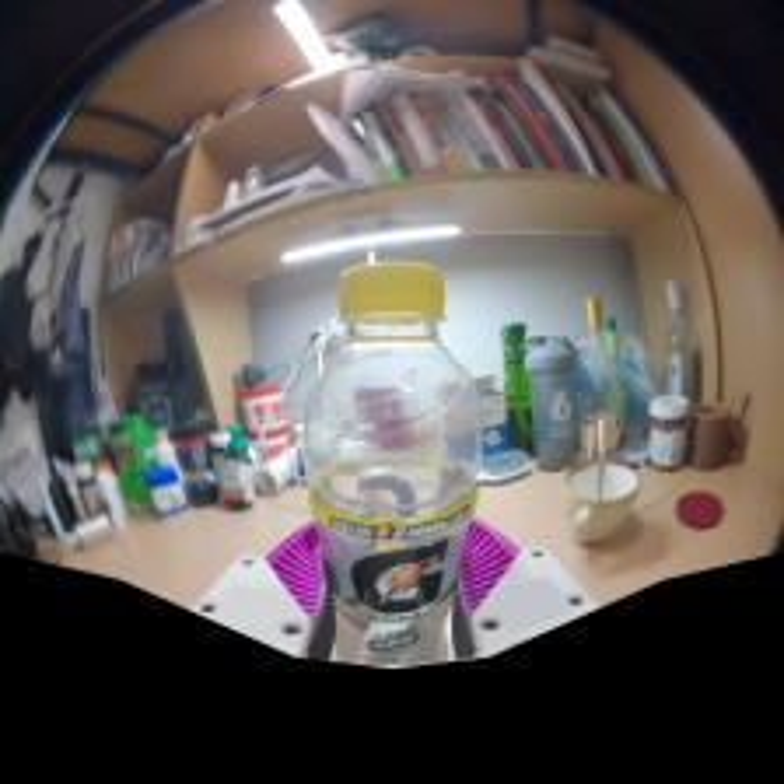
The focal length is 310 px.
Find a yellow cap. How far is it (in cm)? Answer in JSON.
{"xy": [390, 288], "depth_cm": 8.4}
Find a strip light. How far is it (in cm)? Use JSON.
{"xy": [425, 232], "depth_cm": 46.4}
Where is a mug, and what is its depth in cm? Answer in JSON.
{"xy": [593, 519], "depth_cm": 23.2}
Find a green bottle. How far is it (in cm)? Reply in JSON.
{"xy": [516, 379], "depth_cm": 54.3}
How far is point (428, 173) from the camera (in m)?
0.378
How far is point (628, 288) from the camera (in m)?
0.628
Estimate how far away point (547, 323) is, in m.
0.703
